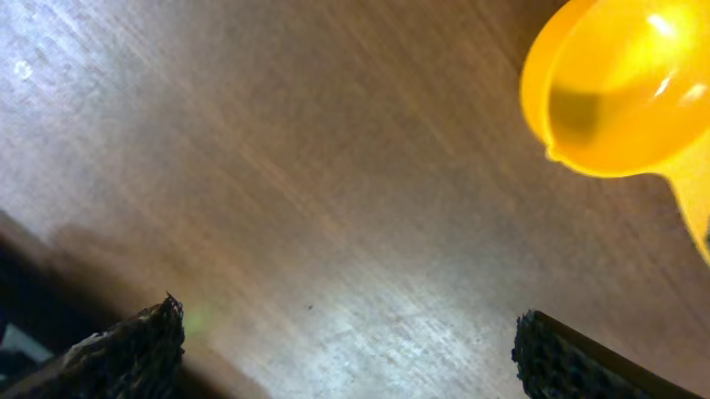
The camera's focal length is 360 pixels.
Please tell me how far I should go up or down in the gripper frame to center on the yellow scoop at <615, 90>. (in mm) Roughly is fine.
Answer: up by 49 mm
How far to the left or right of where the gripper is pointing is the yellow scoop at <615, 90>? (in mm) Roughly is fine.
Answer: right by 102 mm
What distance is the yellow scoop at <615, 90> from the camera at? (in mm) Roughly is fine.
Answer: 139 mm
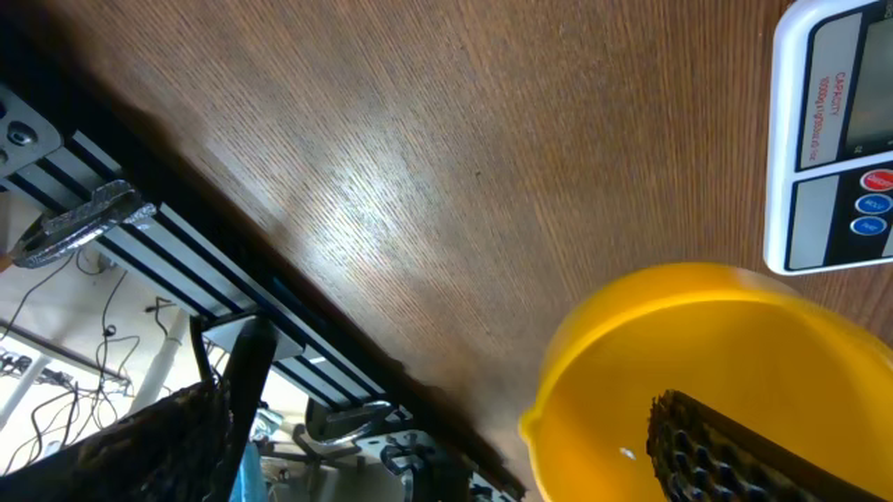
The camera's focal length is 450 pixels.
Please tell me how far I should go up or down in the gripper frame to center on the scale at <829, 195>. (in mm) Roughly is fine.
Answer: up by 5 mm
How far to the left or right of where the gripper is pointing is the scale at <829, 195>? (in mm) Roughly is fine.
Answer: right by 174 mm
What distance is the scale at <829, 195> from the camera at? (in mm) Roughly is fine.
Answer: 203 mm
